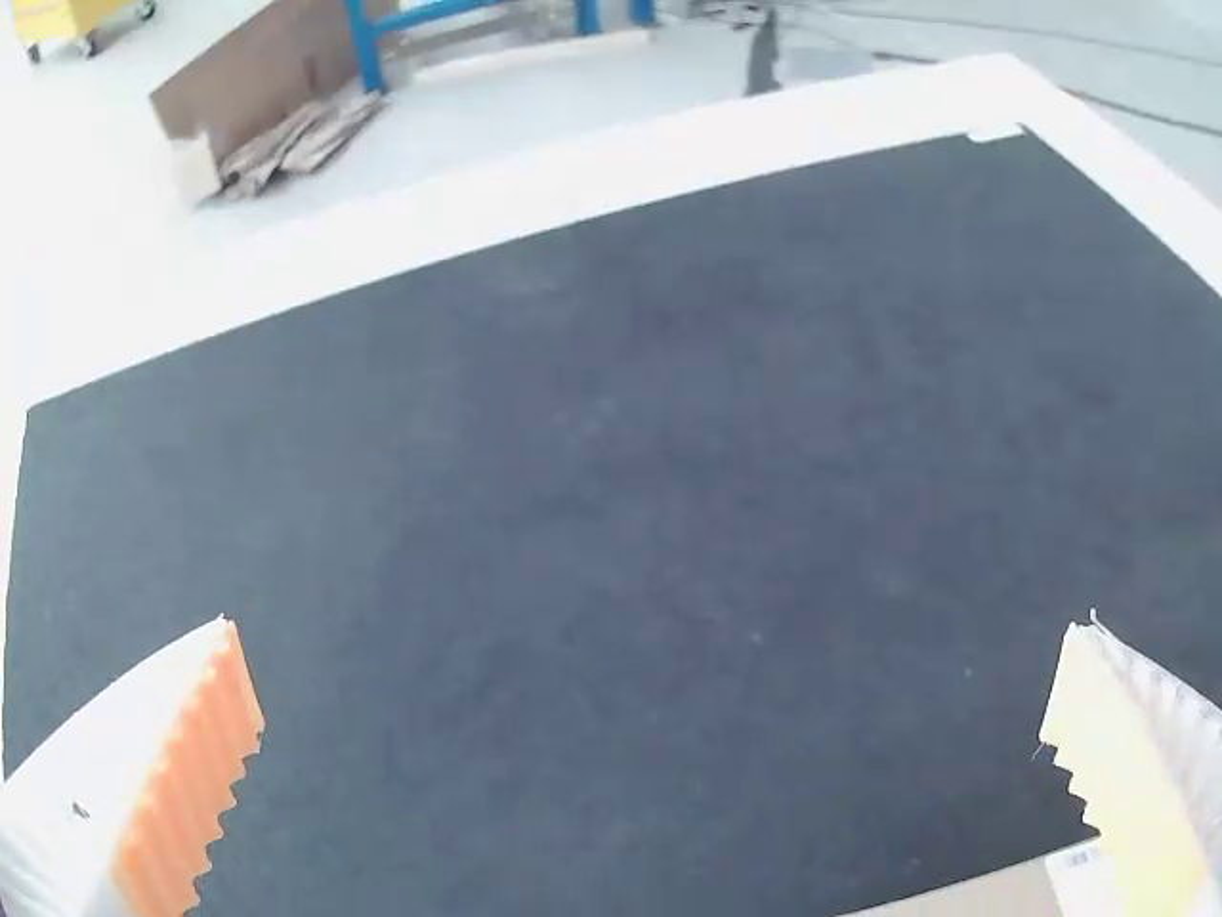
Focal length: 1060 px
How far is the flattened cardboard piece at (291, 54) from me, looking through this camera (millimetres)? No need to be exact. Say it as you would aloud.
two thousand seven hundred forty-one millimetres

